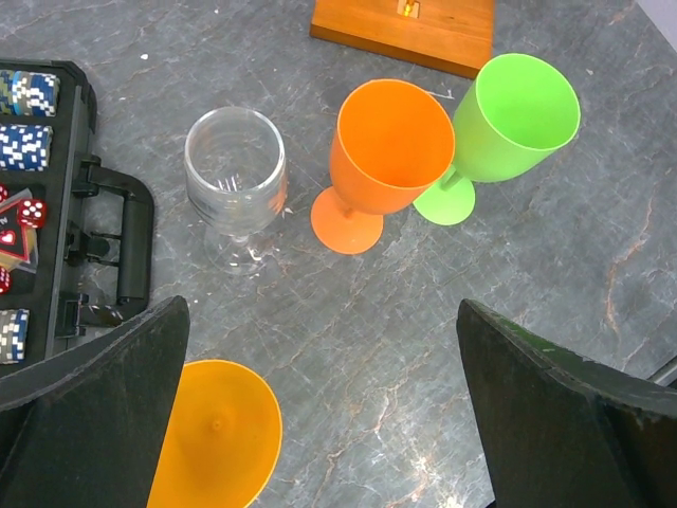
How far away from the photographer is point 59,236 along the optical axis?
0.358m

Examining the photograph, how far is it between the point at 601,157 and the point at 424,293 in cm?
29.1

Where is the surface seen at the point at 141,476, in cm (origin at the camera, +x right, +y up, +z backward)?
(-4.8, -5.4, -11.0)

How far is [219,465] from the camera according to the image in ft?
0.838

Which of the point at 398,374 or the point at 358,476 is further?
the point at 398,374

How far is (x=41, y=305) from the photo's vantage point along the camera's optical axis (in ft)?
1.119

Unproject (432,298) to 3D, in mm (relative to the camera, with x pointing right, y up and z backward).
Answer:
(93, -45, -457)

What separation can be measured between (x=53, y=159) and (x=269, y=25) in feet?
0.908

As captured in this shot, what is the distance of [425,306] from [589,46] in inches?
16.87

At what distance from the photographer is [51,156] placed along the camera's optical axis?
14.73 inches

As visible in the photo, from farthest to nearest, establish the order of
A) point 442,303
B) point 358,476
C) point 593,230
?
point 593,230, point 442,303, point 358,476

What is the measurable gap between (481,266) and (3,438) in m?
0.459

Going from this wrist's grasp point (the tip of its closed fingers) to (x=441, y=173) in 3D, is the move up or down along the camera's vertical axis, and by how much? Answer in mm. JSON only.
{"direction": "up", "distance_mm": 73}

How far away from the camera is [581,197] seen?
0.526 m

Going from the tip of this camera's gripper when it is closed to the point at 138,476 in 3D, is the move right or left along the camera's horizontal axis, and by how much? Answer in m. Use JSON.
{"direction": "left", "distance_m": 0.044}

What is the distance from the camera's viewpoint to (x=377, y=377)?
42.5 centimetres

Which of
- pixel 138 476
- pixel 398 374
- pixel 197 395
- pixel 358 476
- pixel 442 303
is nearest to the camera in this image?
pixel 138 476

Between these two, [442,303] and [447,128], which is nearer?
[447,128]

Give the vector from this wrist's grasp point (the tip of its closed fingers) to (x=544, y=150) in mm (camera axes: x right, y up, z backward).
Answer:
(150, 92, -175)

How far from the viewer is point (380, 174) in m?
0.391

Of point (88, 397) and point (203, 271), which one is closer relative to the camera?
point (88, 397)

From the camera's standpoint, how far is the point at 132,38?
477 mm

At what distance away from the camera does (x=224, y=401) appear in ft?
0.857

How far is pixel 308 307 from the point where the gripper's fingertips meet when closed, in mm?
286

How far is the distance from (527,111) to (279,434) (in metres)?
0.313

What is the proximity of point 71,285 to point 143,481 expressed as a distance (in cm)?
31.3

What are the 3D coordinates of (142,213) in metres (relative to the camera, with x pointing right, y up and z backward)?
(-0.176, 0.037, -0.407)
